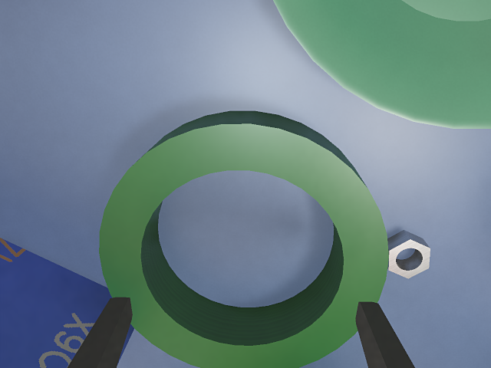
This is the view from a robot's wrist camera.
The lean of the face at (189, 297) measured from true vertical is 0°.
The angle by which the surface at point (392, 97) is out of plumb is 60°.
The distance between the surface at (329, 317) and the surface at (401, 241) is 0.042 m.
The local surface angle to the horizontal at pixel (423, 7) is 0°.
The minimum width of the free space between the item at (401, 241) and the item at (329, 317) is 0.005 m.
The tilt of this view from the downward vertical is 21°.
